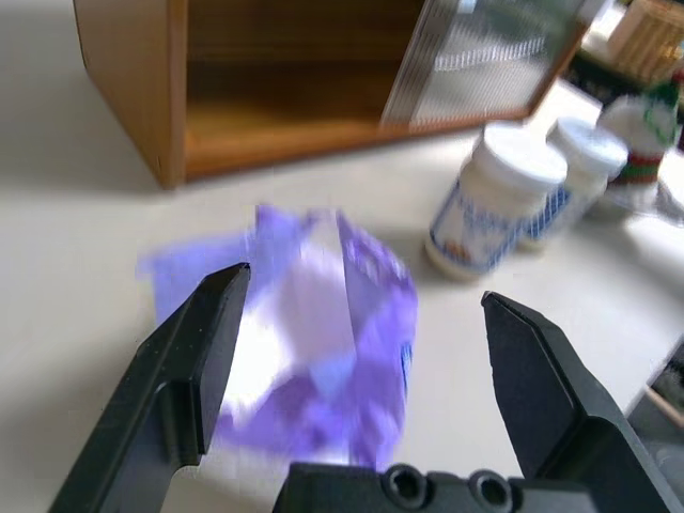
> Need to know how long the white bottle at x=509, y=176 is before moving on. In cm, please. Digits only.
10.6
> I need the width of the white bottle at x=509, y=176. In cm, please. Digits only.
5.1
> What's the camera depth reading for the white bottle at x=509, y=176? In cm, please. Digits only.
24.3
